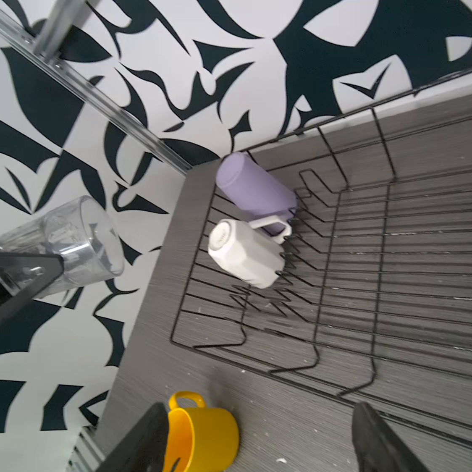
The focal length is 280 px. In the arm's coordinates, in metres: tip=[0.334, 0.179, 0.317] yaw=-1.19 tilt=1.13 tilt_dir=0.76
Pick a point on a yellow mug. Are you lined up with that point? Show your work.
Yellow mug: at (205, 434)
Going straight down, the gripper lands at: (440, 429)
Offset right in the image: about -0.263 m
Offset up in the image: about -0.006 m
Image right, in the arm's axes = (cos(yaw), sin(yaw)) = (cos(-1.19), sin(-1.19)) = (0.372, -0.928)
Image up, in the arm's axes = (-sin(yaw), cos(yaw)) = (0.928, 0.372)
Move = offset right * image right + offset up * image up = -0.263 * (0.372, -0.928) + (-0.006) * (0.928, 0.372) = (-0.103, 0.242) m
Target = tip + move = (0.334, 0.179) + (-0.103, 0.242) = (0.231, 0.421) m
Distance to move = sqrt((-0.103)^2 + 0.242^2) = 0.263 m
Lined up (within 0.02 m)? 0.263 >= 0.02, so no
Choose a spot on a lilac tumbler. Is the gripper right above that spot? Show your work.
Lilac tumbler: at (250, 186)
Going straight down, the gripper lands at: (440, 429)
Offset right in the image: about -0.144 m
Offset up in the image: about 0.289 m
Image right, in the arm's axes = (cos(yaw), sin(yaw)) = (cos(-1.19), sin(-1.19)) = (0.372, -0.928)
Image up, in the arm's axes = (-sin(yaw), cos(yaw)) = (0.928, 0.372)
Move = offset right * image right + offset up * image up = -0.144 * (0.372, -0.928) + 0.289 * (0.928, 0.372) = (0.215, 0.241) m
Target = tip + move = (0.334, 0.179) + (0.215, 0.241) = (0.549, 0.420) m
Distance to move = sqrt(0.215^2 + 0.241^2) = 0.323 m
Lined up (within 0.02 m)? 0.323 >= 0.02, so no
